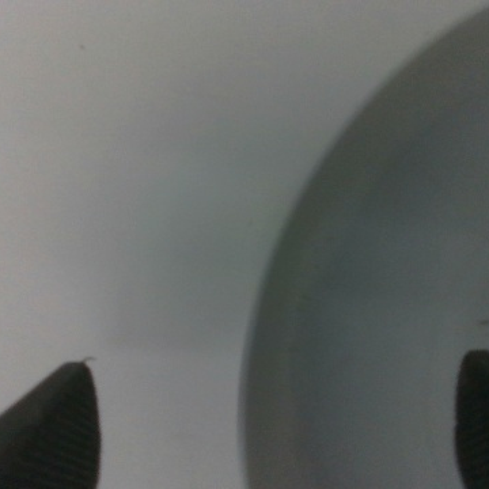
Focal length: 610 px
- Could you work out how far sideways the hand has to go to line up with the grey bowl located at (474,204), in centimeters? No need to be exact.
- 5 centimeters to the right
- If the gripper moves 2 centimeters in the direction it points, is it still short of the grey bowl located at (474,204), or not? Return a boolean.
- true
